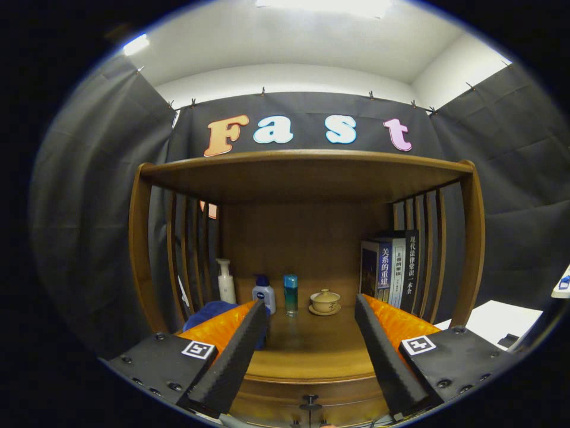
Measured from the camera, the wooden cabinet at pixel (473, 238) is 0.19 m away.
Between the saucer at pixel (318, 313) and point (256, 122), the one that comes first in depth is the saucer at pixel (318, 313).
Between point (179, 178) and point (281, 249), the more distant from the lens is point (281, 249).
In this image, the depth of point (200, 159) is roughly 0.25 m.
